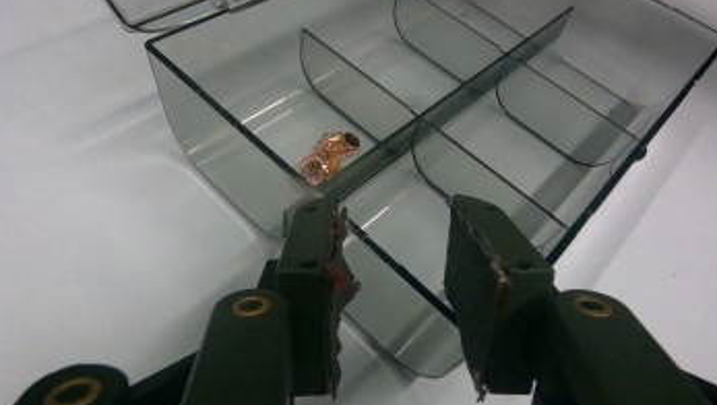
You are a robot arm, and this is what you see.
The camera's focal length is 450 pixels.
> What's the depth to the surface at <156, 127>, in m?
About 0.167 m.
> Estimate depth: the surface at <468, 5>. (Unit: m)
Its depth is about 0.246 m.
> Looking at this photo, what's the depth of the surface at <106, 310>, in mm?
Approximately 125 mm.
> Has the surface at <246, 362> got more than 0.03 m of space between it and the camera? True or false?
true
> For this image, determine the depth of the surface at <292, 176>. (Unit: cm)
It's roughly 10.6 cm from the lens.
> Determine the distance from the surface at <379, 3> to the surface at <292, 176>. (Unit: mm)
Close to 128 mm.
